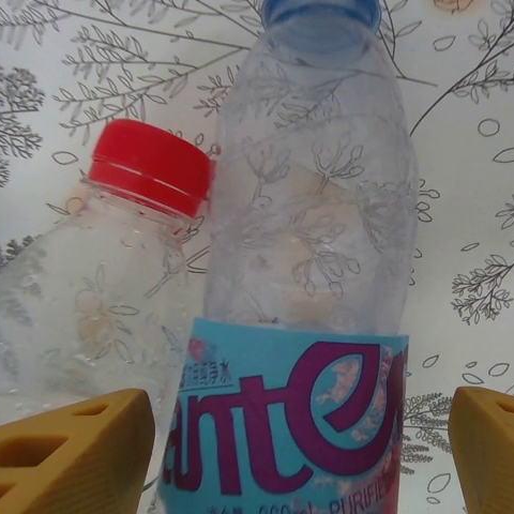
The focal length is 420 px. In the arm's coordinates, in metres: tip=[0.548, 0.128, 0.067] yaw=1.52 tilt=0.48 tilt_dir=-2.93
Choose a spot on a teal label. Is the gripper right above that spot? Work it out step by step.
Teal label: at (287, 425)
Spot straight below the gripper: (301, 409)
Offset right in the image ≈ 0.002 m
Offset up in the image ≈ 0.007 m (measured parallel to the ground, though from here the point appears below the landing spot)
Image right, in the arm's axes = (cos(yaw), sin(yaw)) = (cos(1.52), sin(1.52)) = (0.051, 0.999)
Image up, in the arm's axes = (-sin(yaw), cos(yaw)) = (-0.999, 0.051)
Move = offset right × image right + offset up × image up = 0.002 × (0.051, 0.999) + 0.007 × (-0.999, 0.051) = (-0.007, 0.002) m
New position = tip + move = (0.548, 0.128) + (-0.007, 0.002) = (0.541, 0.130) m
Distance to move = √((-0.007)² + 0.002²) = 0.007 m
Lined up (within 0.02 m)? 0.007 < 0.02, so yes
